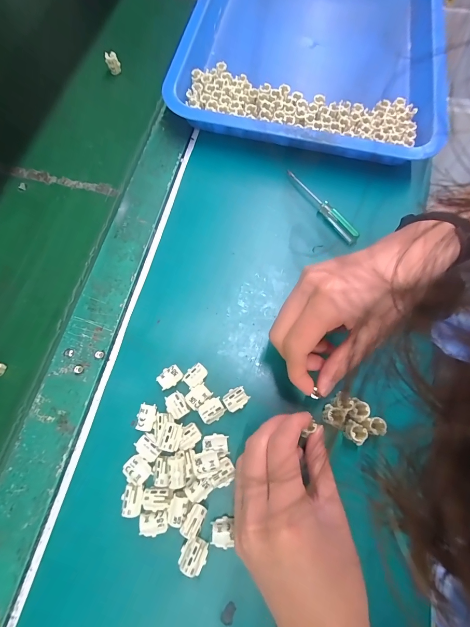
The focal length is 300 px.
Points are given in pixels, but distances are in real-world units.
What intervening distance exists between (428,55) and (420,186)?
0.707 ft

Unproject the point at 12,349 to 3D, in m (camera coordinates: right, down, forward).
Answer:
(-0.248, 0.040, 0.331)

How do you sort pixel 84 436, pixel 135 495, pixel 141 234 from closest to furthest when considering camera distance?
1. pixel 135 495
2. pixel 84 436
3. pixel 141 234

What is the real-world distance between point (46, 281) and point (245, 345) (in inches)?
10.28

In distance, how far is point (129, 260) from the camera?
0.322 meters

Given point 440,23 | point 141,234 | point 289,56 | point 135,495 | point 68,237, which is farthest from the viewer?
point 289,56

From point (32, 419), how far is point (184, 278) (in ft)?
0.626

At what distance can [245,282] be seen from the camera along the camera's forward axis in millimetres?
321

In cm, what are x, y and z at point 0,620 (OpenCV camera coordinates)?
(-17.1, 22.3, 21.7)

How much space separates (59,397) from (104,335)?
67 millimetres

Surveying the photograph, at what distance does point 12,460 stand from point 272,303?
10.73 inches

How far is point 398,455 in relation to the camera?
0.811ft

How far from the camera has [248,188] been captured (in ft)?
1.216

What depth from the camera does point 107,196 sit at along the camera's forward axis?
1.174 ft

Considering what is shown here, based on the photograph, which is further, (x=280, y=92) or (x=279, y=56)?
(x=279, y=56)

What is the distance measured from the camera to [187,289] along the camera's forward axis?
1.033 ft

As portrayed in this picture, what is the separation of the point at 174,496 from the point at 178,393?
80 mm

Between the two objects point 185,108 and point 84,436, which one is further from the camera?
point 185,108

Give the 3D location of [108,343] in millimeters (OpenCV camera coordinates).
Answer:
(-124, 29, 292)

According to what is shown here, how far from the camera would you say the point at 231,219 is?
13.94 inches

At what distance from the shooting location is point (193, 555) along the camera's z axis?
0.227m

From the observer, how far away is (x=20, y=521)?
0.783 feet

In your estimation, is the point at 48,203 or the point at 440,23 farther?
the point at 440,23
